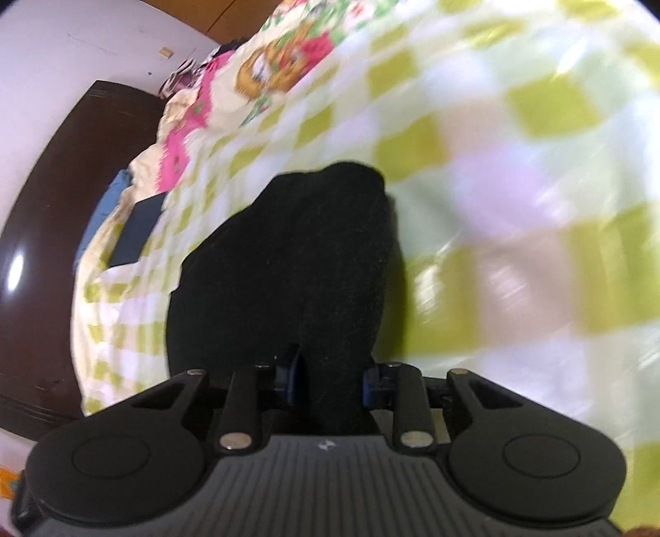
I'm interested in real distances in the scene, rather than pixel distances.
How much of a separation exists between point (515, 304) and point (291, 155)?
0.268 metres

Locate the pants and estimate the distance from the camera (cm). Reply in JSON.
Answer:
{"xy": [296, 256], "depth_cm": 14.2}

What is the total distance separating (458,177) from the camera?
6.67 inches

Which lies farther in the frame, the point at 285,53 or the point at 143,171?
the point at 143,171

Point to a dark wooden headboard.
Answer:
(54,206)

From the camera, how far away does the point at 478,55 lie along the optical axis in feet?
0.590

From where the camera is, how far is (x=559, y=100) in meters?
0.129

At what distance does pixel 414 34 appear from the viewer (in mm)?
249

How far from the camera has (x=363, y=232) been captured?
130 mm

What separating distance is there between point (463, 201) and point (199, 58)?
2.177m

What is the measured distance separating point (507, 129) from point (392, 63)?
0.160m

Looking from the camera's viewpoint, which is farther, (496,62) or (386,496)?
(496,62)

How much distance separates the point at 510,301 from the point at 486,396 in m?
0.083

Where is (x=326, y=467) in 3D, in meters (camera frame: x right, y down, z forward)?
(0.001, 0.035, 0.050)

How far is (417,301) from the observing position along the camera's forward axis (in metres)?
0.171

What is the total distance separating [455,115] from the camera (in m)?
0.182

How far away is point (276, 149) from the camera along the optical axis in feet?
1.152

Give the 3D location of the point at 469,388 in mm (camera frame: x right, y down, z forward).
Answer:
(40, 31, 75)

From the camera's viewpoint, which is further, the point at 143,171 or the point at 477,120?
the point at 143,171
